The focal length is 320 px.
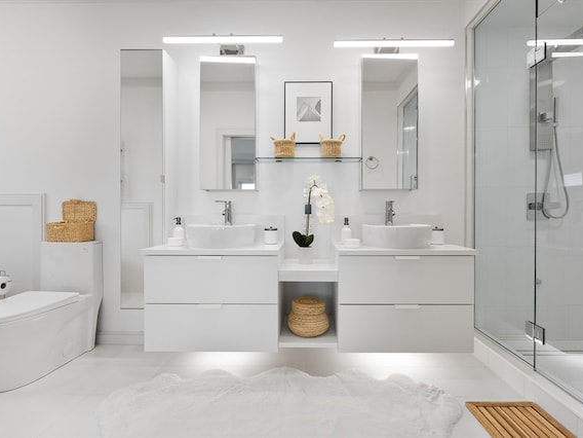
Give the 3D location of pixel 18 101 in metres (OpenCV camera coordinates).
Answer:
(-2.03, -0.88, 2.43)

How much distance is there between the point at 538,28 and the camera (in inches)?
68.6

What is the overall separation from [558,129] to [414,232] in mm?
951

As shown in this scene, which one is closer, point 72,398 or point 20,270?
point 72,398

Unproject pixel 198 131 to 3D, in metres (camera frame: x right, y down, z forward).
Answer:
(-0.68, -0.64, 2.34)

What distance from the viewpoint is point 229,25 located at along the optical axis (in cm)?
237

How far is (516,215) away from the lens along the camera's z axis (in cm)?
194

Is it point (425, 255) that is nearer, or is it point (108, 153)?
point (425, 255)

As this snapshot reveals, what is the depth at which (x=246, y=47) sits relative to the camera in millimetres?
2336

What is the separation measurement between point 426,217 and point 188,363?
1.94 m

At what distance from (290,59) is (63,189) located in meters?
1.96

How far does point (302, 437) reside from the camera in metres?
1.41

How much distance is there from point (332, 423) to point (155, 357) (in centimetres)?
134

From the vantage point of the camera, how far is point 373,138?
224 cm

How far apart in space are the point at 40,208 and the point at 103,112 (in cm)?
85

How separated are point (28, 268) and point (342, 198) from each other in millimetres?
2411

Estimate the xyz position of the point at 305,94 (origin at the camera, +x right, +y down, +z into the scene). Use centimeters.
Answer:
(10, -91, 231)

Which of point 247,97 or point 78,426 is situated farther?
point 247,97

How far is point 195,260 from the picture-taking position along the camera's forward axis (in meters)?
1.84

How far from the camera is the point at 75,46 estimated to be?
2.41 m

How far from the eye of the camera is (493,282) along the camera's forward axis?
2.11 m
